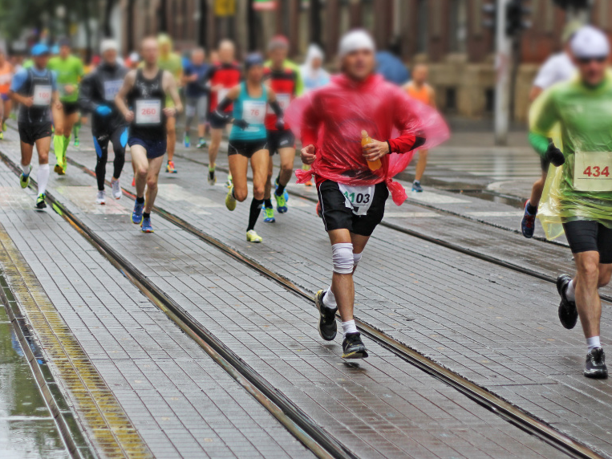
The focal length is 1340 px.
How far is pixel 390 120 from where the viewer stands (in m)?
7.85

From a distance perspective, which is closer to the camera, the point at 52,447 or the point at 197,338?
the point at 52,447

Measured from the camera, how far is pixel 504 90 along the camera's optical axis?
91.7 feet

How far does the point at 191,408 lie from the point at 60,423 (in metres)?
0.68

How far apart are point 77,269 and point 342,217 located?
3583 mm

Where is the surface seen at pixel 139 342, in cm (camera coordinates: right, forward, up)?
(-99, 797, -67)

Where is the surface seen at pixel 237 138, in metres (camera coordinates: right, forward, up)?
(-0.67, 13.04, 0.89)

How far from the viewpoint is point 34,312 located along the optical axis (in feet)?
28.8

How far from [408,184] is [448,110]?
22005 mm

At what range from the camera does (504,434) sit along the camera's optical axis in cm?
611

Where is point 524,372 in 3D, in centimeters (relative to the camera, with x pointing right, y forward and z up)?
(120, 737, -79)

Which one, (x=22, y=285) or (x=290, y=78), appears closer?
(x=22, y=285)

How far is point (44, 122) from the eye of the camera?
50.6ft

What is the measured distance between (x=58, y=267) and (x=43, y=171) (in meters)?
4.52

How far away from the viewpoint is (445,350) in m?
7.91

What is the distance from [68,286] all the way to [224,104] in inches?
142

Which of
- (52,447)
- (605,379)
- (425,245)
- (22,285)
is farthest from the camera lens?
(425,245)

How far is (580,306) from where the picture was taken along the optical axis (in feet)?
24.5

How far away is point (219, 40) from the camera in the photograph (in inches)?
2571

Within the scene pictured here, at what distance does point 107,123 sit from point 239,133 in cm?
309

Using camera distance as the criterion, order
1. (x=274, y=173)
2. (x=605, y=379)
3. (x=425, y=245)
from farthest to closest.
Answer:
(x=274, y=173)
(x=425, y=245)
(x=605, y=379)

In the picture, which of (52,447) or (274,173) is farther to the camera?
(274,173)

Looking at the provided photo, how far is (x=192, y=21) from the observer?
230 feet
